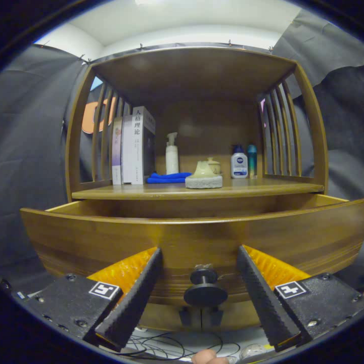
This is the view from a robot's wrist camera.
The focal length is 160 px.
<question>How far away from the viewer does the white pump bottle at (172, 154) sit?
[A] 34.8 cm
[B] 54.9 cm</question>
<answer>[B] 54.9 cm</answer>
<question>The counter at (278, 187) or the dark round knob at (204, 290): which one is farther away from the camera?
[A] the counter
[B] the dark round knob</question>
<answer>[A] the counter</answer>
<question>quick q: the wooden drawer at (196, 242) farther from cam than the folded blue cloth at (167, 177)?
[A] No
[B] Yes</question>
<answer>[A] No</answer>
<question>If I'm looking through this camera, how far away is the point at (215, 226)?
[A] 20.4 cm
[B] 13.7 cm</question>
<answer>[B] 13.7 cm</answer>
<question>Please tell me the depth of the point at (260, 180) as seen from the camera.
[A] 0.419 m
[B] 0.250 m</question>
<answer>[A] 0.419 m</answer>
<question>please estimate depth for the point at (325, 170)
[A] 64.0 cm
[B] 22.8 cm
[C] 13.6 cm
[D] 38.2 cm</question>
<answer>[B] 22.8 cm</answer>
